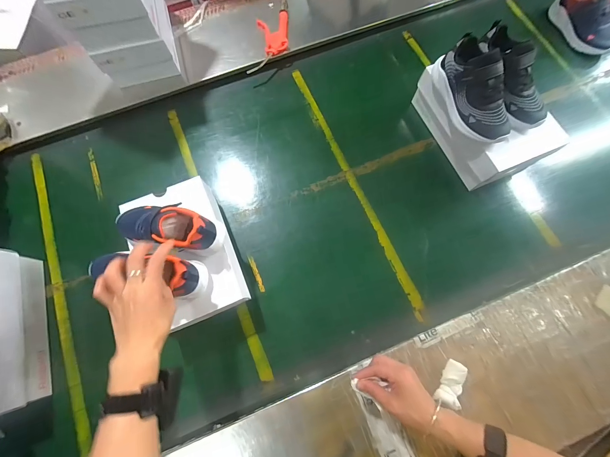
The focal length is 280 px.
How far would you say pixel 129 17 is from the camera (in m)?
0.586

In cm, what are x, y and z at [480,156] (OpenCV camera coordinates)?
(38.3, -15.7, 60.3)

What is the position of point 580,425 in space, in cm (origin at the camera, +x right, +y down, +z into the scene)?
(53.4, 38.1, 53.4)

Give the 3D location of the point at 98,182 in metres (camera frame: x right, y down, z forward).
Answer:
(-0.511, -0.114, 0.684)

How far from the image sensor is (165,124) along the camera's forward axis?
72.7 cm

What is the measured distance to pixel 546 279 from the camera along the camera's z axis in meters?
0.621

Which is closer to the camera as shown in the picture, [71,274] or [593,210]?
[71,274]

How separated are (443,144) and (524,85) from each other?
0.187 metres

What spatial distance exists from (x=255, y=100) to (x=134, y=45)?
0.292 m

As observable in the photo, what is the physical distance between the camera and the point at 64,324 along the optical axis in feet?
1.909

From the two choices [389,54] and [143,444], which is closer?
[143,444]

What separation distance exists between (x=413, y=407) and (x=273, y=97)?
75.3cm

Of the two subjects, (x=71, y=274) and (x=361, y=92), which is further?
(x=361, y=92)

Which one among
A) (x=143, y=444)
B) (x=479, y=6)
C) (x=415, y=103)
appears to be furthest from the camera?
(x=479, y=6)

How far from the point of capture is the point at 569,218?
89.8 centimetres

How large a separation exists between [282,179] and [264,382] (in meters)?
0.452

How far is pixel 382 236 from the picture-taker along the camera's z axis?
2.121 feet

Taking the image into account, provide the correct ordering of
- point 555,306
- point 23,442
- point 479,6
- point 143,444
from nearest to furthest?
point 143,444, point 23,442, point 555,306, point 479,6

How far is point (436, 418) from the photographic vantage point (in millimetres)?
398

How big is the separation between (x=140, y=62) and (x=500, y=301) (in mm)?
1001

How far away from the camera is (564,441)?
53.1 cm

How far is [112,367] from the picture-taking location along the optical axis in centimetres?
33.6

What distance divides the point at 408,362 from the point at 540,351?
0.917 feet
